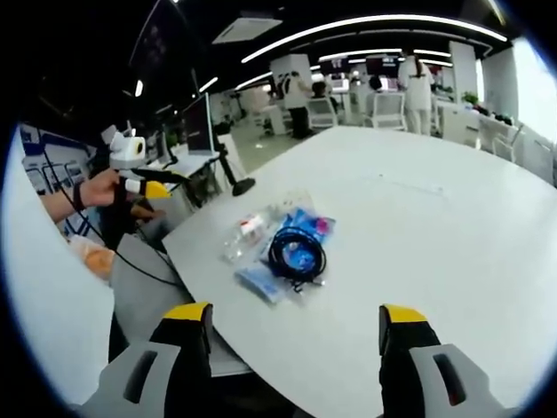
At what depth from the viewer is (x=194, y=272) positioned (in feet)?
1.363

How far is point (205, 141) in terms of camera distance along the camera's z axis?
0.658 metres

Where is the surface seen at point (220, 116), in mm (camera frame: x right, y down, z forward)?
(-1702, -2684, 4814)

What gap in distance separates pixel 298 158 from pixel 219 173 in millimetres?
1353

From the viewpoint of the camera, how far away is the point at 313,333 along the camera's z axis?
0.238 meters

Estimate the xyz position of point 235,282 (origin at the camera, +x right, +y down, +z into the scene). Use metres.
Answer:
(-0.090, 0.151, 0.361)

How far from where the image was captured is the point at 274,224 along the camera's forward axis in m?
0.480

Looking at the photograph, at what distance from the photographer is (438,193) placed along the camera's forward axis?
15.28 inches

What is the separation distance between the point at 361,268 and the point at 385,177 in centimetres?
35.0

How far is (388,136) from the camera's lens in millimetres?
823

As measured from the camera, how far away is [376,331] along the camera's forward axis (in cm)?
20.6

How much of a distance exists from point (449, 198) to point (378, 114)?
80.36 inches

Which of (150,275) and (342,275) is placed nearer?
(342,275)

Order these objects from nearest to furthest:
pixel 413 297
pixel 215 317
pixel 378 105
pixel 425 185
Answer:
pixel 413 297 < pixel 215 317 < pixel 425 185 < pixel 378 105

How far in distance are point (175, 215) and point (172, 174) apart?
127.2 cm

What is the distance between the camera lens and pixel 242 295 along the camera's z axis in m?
0.330

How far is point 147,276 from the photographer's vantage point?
0.364 metres

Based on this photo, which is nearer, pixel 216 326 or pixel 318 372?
pixel 318 372

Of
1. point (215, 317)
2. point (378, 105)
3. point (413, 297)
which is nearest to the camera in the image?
point (413, 297)

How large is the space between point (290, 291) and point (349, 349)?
0.148 metres

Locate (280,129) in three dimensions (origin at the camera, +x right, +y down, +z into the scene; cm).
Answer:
(2.2, -173.8, 382.6)

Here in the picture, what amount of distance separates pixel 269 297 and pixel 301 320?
0.068 metres

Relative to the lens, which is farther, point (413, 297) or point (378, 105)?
point (378, 105)
